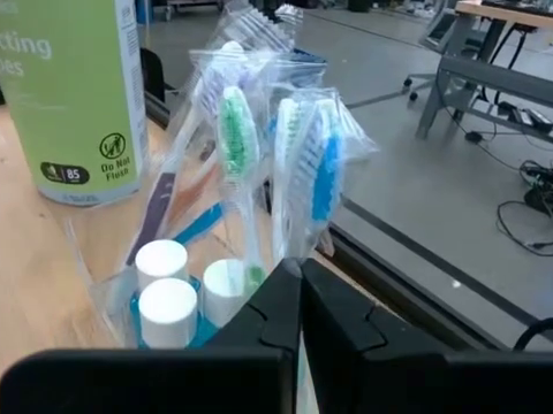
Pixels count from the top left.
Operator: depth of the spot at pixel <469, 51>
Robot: 246.7 cm.
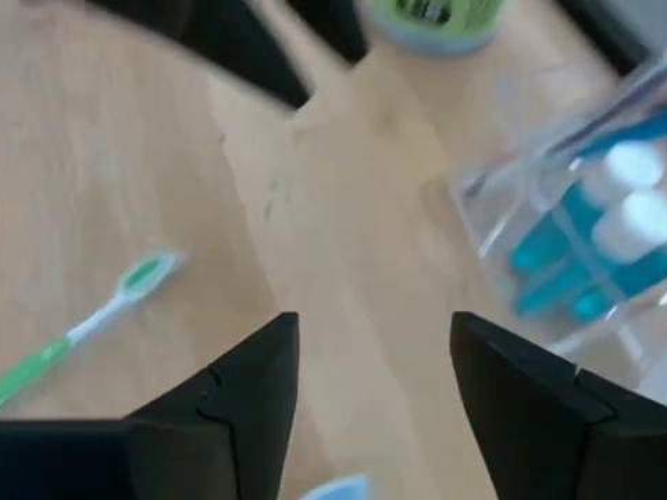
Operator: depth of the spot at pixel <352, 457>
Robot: 21.5 cm.
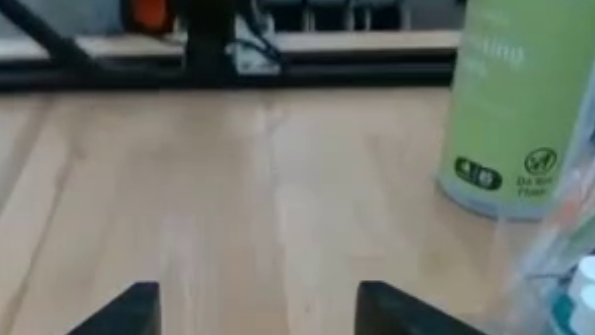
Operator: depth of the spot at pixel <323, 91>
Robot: 75.9 cm.
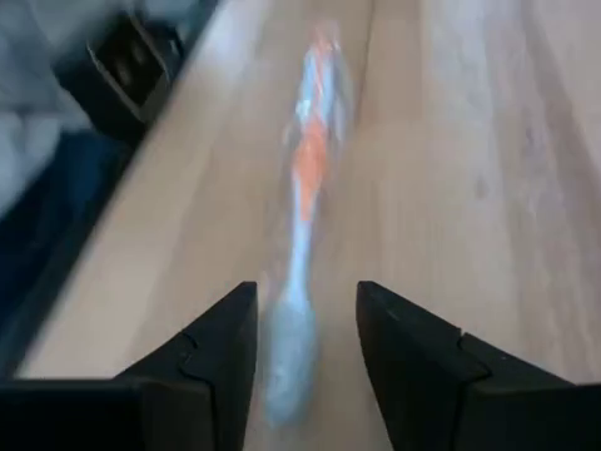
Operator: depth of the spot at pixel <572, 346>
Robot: 10.0 cm.
